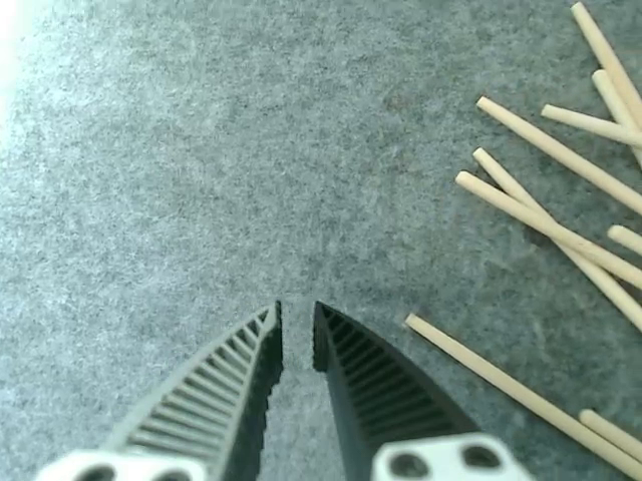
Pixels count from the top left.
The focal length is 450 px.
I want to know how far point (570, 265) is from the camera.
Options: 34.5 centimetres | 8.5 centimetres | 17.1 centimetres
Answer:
17.1 centimetres
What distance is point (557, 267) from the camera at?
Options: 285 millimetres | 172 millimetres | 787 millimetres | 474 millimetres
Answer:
172 millimetres
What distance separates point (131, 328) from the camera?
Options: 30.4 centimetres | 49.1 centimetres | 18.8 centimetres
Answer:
18.8 centimetres
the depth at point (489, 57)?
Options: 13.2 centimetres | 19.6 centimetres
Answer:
19.6 centimetres
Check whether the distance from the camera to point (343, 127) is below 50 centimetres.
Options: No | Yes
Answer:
Yes
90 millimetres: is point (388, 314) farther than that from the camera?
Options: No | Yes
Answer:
Yes
